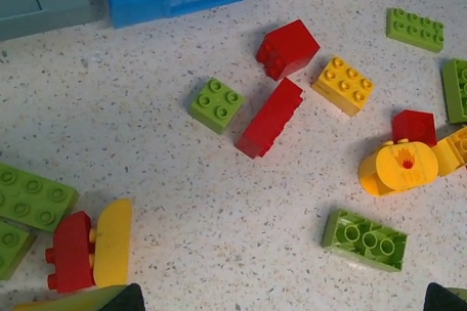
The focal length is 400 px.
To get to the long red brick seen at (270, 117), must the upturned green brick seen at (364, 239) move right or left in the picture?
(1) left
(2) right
(1) left

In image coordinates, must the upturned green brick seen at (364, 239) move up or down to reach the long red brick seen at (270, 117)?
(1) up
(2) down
(1) up

